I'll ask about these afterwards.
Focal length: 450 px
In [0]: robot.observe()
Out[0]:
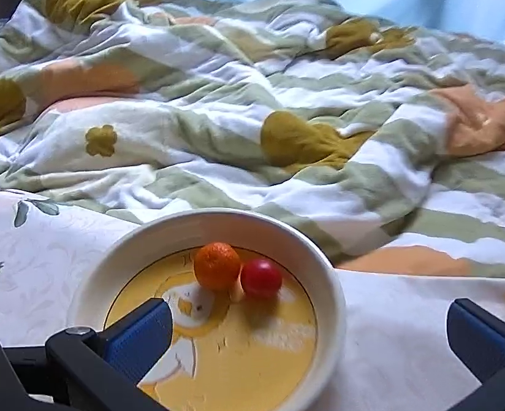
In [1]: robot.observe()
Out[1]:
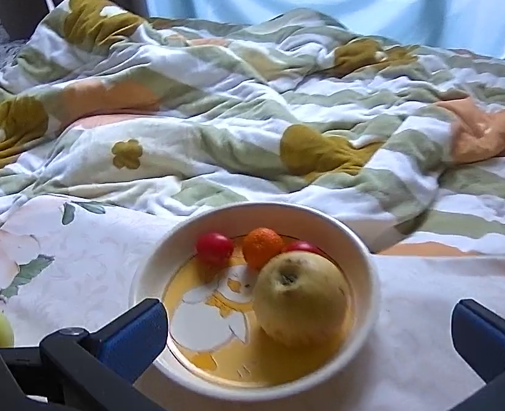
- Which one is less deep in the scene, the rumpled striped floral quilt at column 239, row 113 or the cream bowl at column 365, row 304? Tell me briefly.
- The cream bowl, it seems.
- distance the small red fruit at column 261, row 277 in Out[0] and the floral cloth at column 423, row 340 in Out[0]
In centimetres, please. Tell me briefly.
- roughly 12.6 cm
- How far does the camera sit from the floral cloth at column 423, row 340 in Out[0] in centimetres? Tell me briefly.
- I'd say 30.4 cm.
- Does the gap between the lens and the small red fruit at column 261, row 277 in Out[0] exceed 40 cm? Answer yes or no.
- No.
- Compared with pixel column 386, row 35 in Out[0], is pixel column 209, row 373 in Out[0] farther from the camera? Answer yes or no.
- No.
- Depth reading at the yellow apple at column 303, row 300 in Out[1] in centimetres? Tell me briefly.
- About 30.6 cm.
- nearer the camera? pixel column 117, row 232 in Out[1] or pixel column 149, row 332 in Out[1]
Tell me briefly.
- The nearer one is pixel column 149, row 332 in Out[1].
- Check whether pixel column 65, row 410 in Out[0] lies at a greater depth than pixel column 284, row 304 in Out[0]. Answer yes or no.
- No.
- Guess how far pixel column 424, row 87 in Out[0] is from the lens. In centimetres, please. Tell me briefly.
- It's 84.0 cm away.
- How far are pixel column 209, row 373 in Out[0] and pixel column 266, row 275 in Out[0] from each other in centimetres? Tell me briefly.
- About 8.2 cm.
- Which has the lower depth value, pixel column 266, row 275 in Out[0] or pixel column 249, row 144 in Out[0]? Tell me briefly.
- That would be pixel column 266, row 275 in Out[0].
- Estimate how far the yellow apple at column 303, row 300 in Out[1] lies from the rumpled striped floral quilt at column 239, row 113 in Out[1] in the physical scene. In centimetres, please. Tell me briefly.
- The distance is about 65.5 cm.
